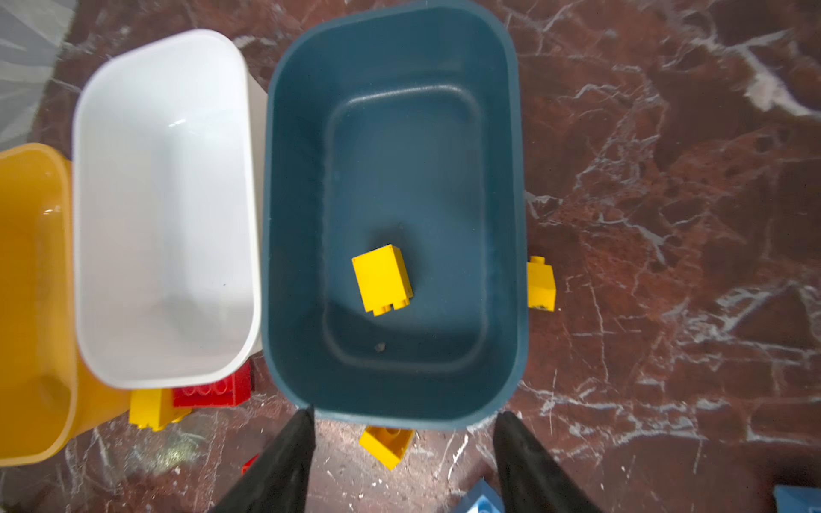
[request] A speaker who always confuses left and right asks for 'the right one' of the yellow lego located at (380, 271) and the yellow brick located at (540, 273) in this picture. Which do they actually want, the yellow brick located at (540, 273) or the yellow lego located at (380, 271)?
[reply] The yellow lego
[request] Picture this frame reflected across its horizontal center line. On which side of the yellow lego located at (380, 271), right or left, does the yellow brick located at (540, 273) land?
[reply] Right
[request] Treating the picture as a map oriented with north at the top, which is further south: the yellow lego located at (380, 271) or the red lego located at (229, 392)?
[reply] The red lego
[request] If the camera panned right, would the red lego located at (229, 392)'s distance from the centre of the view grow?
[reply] Yes
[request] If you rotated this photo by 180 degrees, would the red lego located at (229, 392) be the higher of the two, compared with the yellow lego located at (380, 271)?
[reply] Yes
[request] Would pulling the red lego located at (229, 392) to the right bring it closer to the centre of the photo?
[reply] Yes
